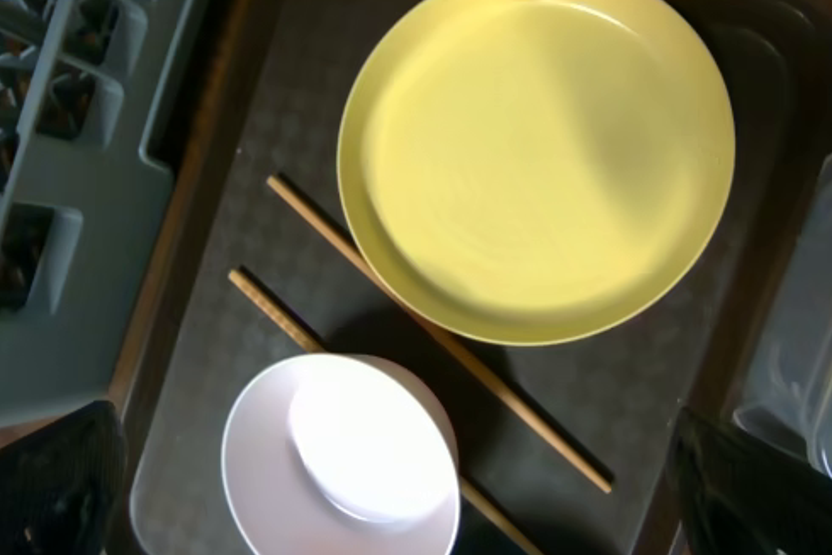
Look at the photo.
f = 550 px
the 3d offset from hand to the plate @ 535,141 in hand frame
=> right 2.9 inches, up 0.2 inches, forward 8.2 inches
